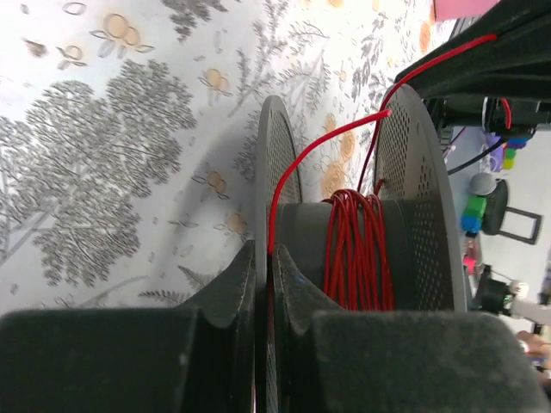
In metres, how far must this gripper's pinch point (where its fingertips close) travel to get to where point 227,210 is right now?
0.09

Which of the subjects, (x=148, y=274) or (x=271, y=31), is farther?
(x=271, y=31)

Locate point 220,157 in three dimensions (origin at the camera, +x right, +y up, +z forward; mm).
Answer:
(-31, 33, 217)

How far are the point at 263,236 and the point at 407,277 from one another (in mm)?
62

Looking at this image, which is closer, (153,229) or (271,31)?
(153,229)

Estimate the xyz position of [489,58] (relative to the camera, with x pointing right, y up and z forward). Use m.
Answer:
(0.088, 0.060, 0.133)

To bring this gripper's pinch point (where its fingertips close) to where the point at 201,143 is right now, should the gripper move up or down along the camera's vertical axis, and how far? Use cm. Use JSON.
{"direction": "up", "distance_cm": 5.8}

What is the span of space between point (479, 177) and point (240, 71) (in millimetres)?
752

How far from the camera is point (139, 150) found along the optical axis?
0.17m

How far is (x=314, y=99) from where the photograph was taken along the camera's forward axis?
280 millimetres

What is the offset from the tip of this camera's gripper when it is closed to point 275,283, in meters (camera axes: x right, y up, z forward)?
(0.003, -0.004, -0.048)

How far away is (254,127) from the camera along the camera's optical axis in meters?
0.23

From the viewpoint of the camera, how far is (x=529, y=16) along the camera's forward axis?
0.398ft

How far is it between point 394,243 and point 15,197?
160 mm

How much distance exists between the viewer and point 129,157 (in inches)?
6.77

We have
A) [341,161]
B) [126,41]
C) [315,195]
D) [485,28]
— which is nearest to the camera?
[485,28]

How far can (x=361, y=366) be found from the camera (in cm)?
3.2

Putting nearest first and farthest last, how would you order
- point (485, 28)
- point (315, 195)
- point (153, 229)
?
point (485, 28)
point (153, 229)
point (315, 195)

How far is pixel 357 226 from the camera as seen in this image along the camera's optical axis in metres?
0.15

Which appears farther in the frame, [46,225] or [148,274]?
[148,274]

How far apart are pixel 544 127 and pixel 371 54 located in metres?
0.27

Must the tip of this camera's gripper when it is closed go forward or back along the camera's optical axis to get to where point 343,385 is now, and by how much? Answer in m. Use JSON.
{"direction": "back", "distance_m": 0.117}

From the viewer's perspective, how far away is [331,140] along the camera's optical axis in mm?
309

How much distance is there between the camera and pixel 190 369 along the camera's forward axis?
0.123 feet

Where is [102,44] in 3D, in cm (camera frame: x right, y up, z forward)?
(-7.6, 7.6, 15.3)

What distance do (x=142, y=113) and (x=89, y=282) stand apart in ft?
0.29

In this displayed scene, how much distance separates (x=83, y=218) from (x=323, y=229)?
0.11 metres
